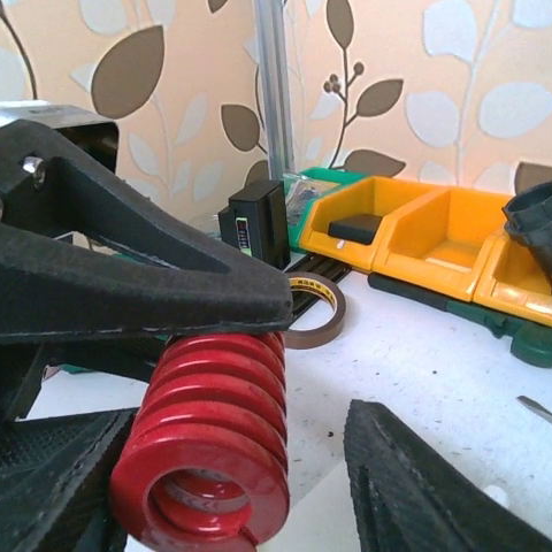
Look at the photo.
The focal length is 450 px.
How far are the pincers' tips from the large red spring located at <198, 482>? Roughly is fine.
The gap is 2 centimeters.
